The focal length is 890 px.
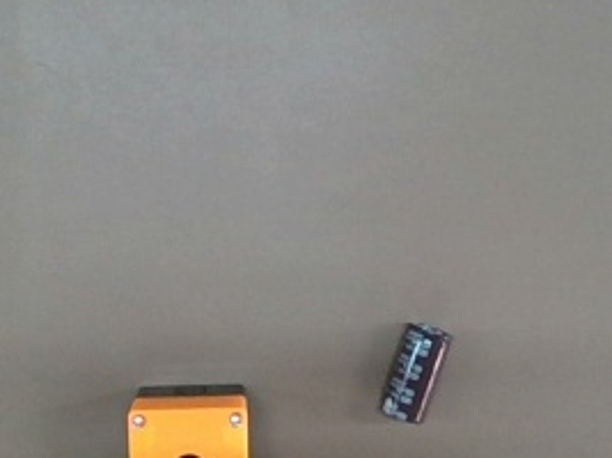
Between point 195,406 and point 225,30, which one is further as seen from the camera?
point 225,30

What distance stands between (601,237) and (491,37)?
14.9 cm

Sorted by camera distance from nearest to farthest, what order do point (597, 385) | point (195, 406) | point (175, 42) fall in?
point (195, 406)
point (175, 42)
point (597, 385)

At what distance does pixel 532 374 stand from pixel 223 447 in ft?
0.71

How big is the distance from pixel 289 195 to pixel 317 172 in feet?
0.07

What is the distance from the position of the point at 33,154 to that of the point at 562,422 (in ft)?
1.29

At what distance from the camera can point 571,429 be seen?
1.978 ft

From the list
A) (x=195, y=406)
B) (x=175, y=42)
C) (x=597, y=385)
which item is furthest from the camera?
(x=597, y=385)

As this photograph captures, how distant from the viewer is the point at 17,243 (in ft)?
1.85

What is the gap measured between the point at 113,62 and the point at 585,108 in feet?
1.00

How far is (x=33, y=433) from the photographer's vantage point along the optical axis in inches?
22.52

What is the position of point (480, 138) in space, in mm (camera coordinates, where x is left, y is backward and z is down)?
(-111, -584, -58)

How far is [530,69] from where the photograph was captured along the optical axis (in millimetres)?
584

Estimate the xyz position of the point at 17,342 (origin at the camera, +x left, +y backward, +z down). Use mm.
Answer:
(189, -567, 74)

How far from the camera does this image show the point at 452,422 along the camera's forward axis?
1.954 ft

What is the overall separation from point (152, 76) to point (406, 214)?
186 mm

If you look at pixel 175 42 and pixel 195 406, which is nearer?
pixel 195 406

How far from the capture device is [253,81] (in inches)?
22.41

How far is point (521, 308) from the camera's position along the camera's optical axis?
23.40 inches

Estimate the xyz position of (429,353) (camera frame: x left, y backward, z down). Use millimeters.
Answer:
(-78, -568, 80)

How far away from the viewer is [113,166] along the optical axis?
56.5 centimetres

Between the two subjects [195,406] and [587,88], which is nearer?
[195,406]

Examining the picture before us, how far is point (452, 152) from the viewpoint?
0.58 meters
